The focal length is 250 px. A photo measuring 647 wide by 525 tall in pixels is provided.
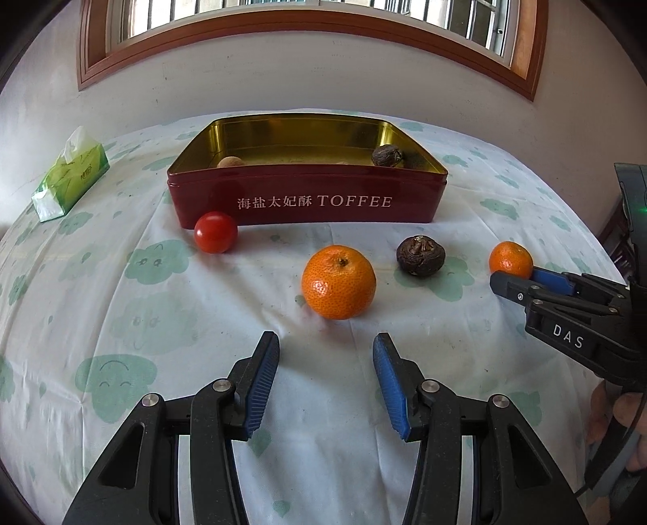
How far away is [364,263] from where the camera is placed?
0.433ft

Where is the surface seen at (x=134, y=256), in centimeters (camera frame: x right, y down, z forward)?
(-15.6, -1.4, 15.9)

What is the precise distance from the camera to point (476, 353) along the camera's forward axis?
13.1cm

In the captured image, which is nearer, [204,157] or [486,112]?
[204,157]

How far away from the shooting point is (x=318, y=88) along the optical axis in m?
0.526

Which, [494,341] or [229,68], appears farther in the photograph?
[229,68]

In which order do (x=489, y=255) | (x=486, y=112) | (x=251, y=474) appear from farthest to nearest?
(x=486, y=112)
(x=489, y=255)
(x=251, y=474)

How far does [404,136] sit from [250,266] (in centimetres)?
23.5

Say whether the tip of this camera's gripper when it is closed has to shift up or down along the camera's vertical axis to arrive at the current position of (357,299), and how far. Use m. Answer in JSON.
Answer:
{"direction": "up", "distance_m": 0.021}

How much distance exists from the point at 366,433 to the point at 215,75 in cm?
76.8

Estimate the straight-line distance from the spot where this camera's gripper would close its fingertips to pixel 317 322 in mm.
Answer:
12

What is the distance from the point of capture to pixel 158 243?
17.1cm

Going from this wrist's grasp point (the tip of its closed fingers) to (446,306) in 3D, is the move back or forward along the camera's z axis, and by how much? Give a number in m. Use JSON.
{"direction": "forward", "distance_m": 0.024}

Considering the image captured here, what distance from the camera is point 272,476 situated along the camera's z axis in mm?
82

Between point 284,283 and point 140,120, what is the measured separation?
2.585ft

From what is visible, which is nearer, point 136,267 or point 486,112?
point 136,267

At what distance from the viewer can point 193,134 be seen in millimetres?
361

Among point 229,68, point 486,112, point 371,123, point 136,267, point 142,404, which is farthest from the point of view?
point 486,112

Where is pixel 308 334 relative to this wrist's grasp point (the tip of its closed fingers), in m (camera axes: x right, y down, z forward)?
(-0.009, -0.001, 0.003)

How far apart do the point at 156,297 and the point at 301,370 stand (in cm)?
10.7

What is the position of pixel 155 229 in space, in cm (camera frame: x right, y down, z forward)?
(-15.1, -3.9, 18.2)

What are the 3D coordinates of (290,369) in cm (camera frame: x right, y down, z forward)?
(-1.8, 4.9, 11.9)

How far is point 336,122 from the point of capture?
0.958 feet

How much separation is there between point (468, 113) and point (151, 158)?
84.8 centimetres

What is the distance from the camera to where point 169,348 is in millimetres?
117

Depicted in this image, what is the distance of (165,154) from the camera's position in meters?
0.298

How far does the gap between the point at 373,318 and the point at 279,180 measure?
0.374ft
